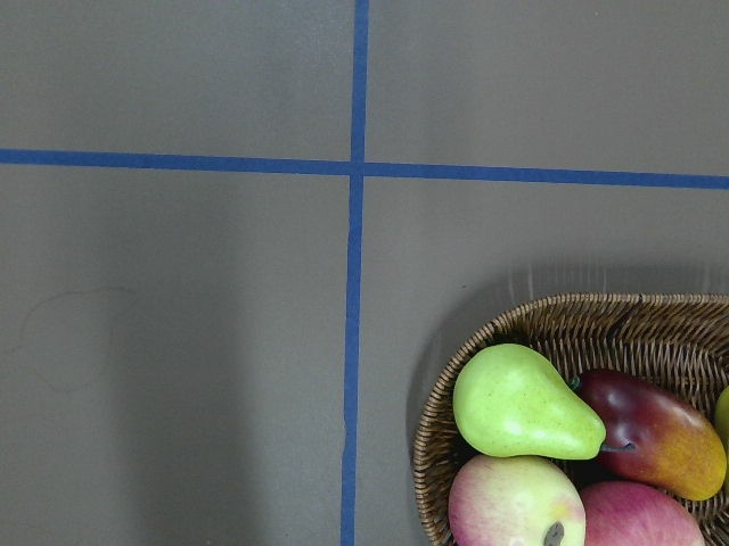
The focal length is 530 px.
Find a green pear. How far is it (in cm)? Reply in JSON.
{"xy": [515, 406], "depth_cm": 30.8}
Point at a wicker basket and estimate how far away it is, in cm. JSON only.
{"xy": [669, 340], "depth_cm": 38.1}
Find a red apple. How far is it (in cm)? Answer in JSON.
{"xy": [627, 512], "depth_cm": 32.0}
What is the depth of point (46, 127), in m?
0.357
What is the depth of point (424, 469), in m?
0.342
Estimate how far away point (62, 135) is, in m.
0.358
